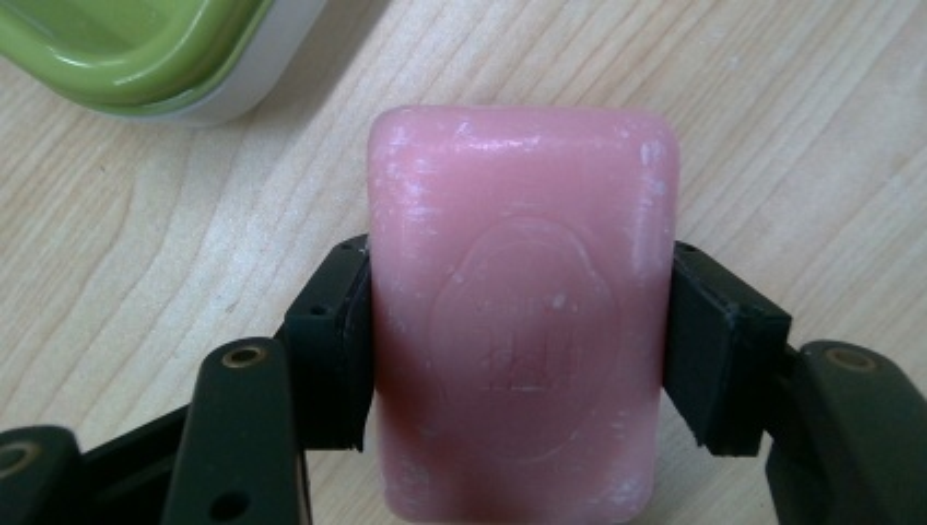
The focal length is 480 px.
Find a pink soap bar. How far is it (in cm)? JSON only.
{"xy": [523, 193], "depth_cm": 6.5}
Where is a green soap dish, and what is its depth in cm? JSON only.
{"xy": [149, 60], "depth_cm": 7.2}
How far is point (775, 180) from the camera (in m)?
0.112
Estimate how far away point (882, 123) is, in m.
0.110
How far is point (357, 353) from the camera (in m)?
0.071
